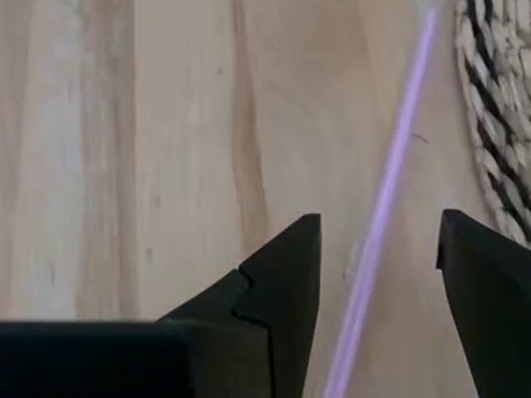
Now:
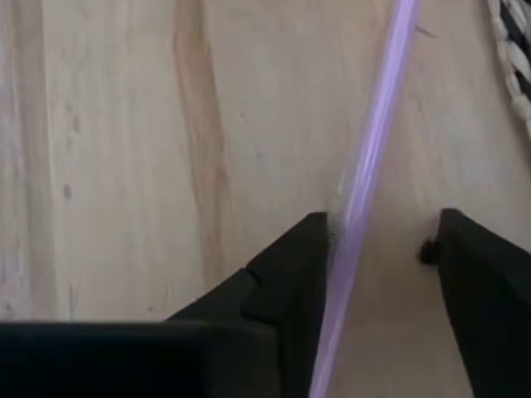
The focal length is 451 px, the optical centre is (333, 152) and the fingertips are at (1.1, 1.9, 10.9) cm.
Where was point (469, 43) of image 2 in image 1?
[454, 150]
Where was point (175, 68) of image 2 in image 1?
[232, 159]
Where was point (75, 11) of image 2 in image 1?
[159, 114]
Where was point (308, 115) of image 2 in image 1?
[332, 197]
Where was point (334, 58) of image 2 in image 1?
[353, 155]
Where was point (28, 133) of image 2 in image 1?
[122, 207]
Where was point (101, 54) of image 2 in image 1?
[177, 147]
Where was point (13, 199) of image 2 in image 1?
[109, 257]
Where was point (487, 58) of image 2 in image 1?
[467, 162]
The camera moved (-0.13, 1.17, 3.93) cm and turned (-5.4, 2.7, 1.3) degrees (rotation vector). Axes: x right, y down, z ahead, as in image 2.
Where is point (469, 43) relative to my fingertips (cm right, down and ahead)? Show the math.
In image 1: (454, 150)
Lens distortion: small
Without the rotation = (454, 150) rotated by (5.4, -2.7, -1.3) degrees = (431, 105)
Disparity in y = 105 − 43 = 62 px
Pixels from centre = 105 − 152 = -47 px
Depth = (focal length × move down − pixels from centre × move ahead) ÷ disparity = (451 × 1.17 − (-47) × 3.93) ÷ 62 = (527.67 − (-184.71)) ÷ 62 = 712.38 ÷ 62 = 11.5 cm
Right of the camera = (x − centre x) × depth ÷ focal length = (469 − 333) × 11.5 ÷ 451 = 3.5 cm
Down from the camera = (y − centre y) × depth ÷ focal length = (43 − 152) × 11.5 ÷ 451 = -2.8 cm
From the fingertips = (right, down, depth) − fingertips = (3.5, -2.8, 11.5) − (1.1, 1.9, 10.9) = (2.4, -4.7, 0.6) cm
Between the fingers? no
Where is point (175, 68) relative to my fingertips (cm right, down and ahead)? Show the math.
In image 1: (232, 159)
Lens distortion: small
Without the rotation = (232, 159) rotated by (5.4, -2.7, -1.3) degrees = (209, 119)
Disparity in y = 119 − 68 = 51 px
Pixels from centre = 119 − 152 = -33 px
Depth = (focal length × move down − pixels from centre × move ahead) ÷ disparity = (451 × 1.17 − (-33) × 3.93) ÷ 51 = (527.67 − (-129.69)) ÷ 51 = 657.36 ÷ 51 = 12.9 cm
Right of the camera = (x − centre x) × depth ÷ focal length = (175 − 333) × 12.9 ÷ 451 = -4.5 cm
Down from the camera = (y − centre y) × depth ÷ focal length = (68 − 152) × 12.9 ÷ 451 = -2.4 cm
From the fingertips = (right, down, depth) − fingertips = (-4.5, -2.4, 12.9) − (1.1, 1.9, 10.9) = (-5.6, -4.3, 2.0) cm
Between the fingers? no
